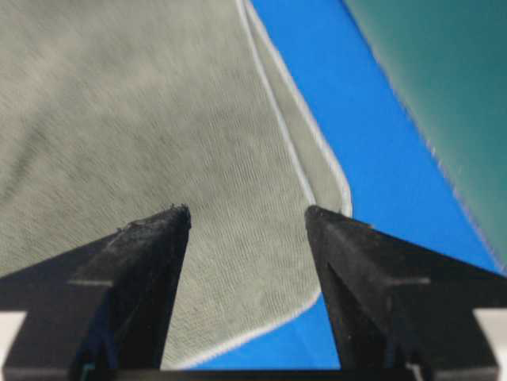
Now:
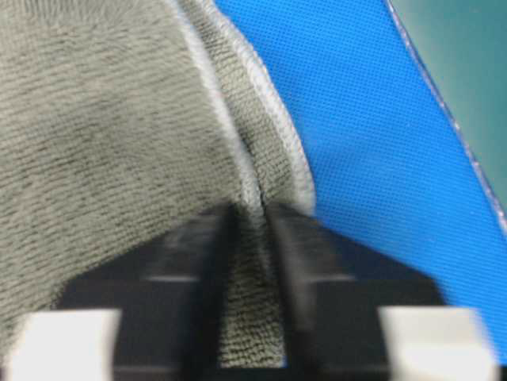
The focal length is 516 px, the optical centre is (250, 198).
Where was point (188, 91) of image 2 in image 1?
[301, 123]
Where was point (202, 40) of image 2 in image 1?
[306, 101]
